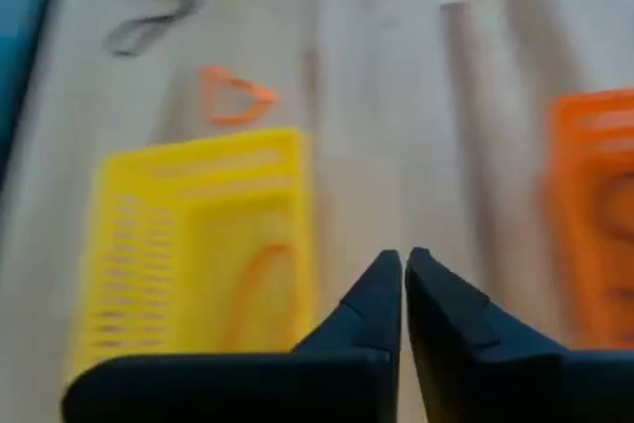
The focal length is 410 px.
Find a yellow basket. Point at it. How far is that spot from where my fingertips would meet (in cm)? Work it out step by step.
Where the fingertips would meet: at (407, 266), depth ≈ 10.9 cm
Yellow basket: at (199, 285), depth ≈ 24.2 cm
Ahead = object depth - fingertip depth = 24.2 - 10.9 = 13.3 cm
Right of the fingertips ≈ -11.1 cm
Down from the fingertips ≈ 3.4 cm
Total distance = √(ahead² + right² + down²) = √(13.3² + (-11.1)² + 3.4²) = 17.7 cm
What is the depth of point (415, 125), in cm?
26.6
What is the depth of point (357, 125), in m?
0.270
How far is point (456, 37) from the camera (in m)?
0.284
